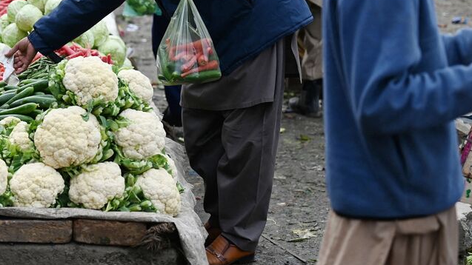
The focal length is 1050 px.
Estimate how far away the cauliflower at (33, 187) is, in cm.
406.6
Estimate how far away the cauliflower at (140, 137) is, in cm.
430.1
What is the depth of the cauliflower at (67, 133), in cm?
412.1
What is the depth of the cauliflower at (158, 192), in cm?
418.8
